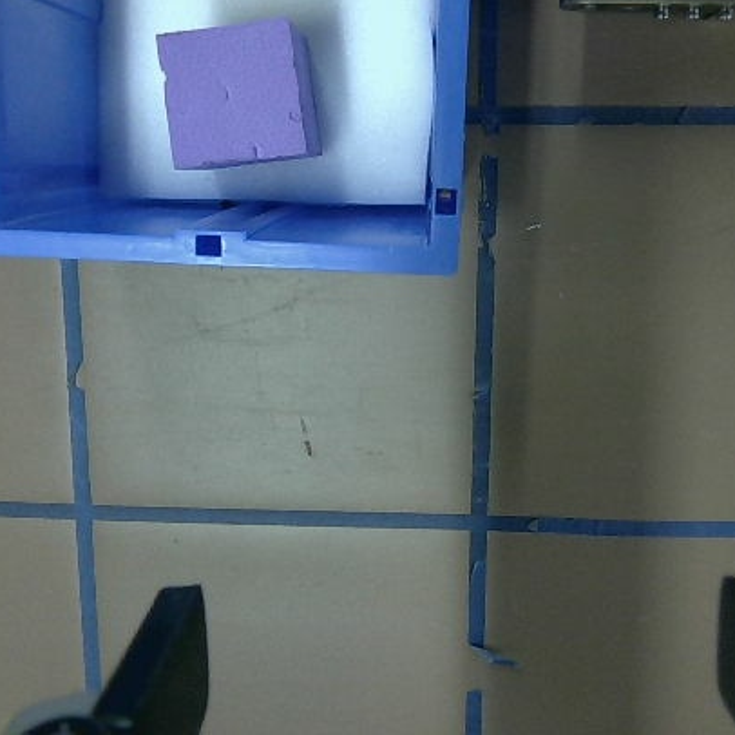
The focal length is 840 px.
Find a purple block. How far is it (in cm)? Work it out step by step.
Pixel: (238, 87)
Edges: (229, 27), (248, 163)
Apparent size = sqrt((248 - 229)^2 + (163 - 27)^2) = 137 px
True size ≈ 6.1 cm
Depth = focal length * true size / apparent size = 840 * 6.1 / 137 = 37.4 cm
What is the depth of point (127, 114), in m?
0.432
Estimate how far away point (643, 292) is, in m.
0.463
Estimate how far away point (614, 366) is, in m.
0.472
